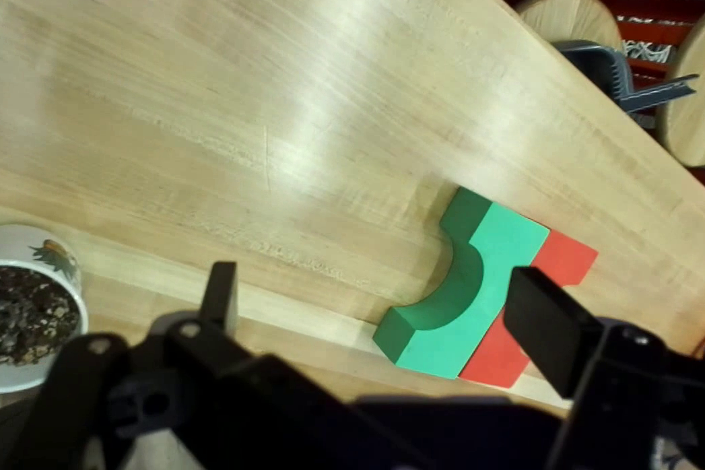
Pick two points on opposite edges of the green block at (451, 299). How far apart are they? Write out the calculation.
Real size ≈ 14.8 cm
Opposite edges: (411, 369), (505, 208)
Apparent size = √((505 - 411)² + (369 - 208)²) = 186 px
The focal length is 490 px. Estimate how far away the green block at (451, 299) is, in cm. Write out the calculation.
Distance from the camera = focal length × real size / apparent size = 490 × 14.8 / 186 = 39.0 cm
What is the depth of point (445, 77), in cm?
35.1
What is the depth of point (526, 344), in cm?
14.8
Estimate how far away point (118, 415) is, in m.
0.10
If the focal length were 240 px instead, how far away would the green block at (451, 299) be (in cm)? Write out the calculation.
Distance from the camera = focal length × real size / apparent size = 240 × 14.8 / 186 = 19.1 cm
